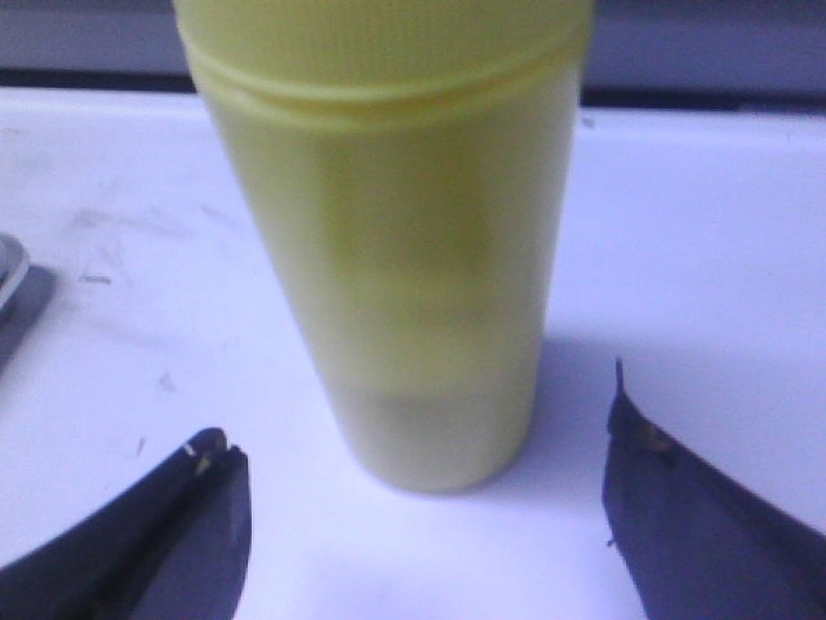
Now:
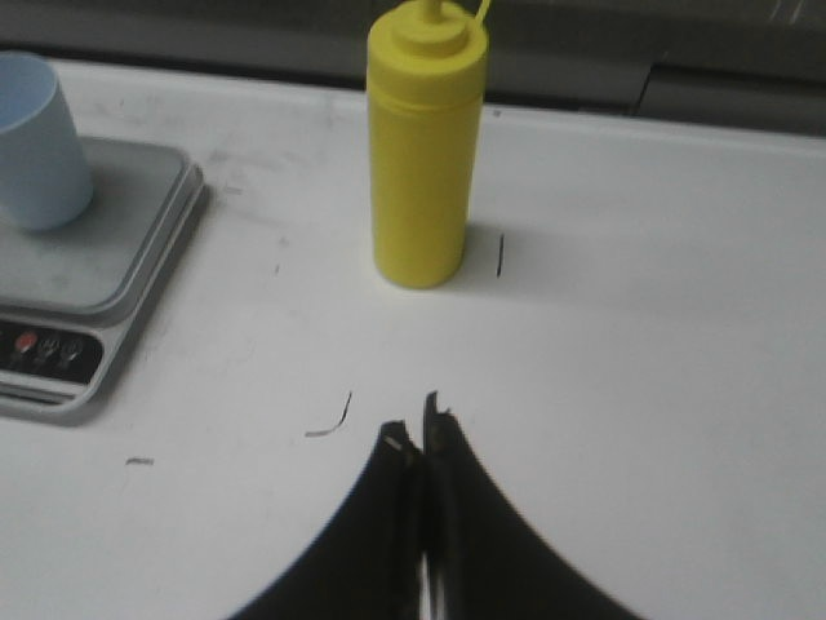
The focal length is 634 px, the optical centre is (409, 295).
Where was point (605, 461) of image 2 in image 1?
out of view
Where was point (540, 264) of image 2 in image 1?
[710, 422]
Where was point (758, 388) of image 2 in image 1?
out of view
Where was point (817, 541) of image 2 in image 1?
out of view
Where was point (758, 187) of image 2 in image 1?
out of view
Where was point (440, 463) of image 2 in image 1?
on the gripper
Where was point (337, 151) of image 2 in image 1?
hidden
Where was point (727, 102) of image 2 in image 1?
out of view
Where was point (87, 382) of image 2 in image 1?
out of view
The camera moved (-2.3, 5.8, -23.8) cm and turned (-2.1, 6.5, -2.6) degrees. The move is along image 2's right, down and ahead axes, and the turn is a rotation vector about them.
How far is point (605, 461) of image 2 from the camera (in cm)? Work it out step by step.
Same point in image 1: out of view, so can't triangulate
Depth by eye ≈ 35.8 cm
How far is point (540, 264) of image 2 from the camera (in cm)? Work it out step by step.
Same point in image 1: (710, 422)
Lens distortion: small
Without the rotation = (710, 422) rotated by (2.1, -6.5, 2.6) degrees = (619, 404)
Shift in y = 404 - 264 = 140 px
Pixels from centre = 404 - 295 = 109 px
Depth = (focal length · move down - pixels from centre · move ahead) / shift = (634 · 5.8 - 109 · (-23.8)) / 140 = (3677.2 - (-2594.2)) / 140 = 6271.4 / 140 = 44.8 cm
